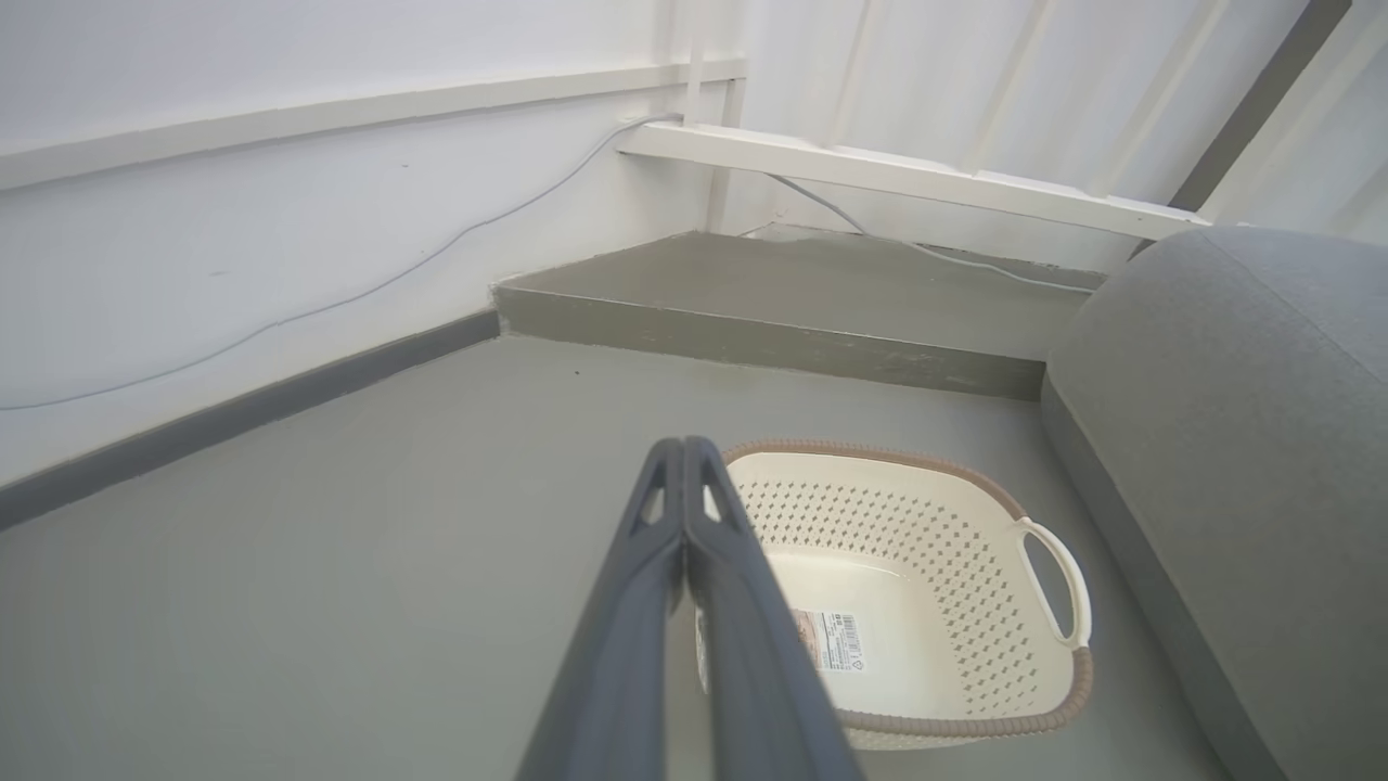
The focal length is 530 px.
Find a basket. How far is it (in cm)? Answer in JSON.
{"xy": [951, 668], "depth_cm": 51.3}
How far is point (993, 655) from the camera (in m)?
0.47
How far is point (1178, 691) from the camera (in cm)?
52.5
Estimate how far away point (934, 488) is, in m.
0.53
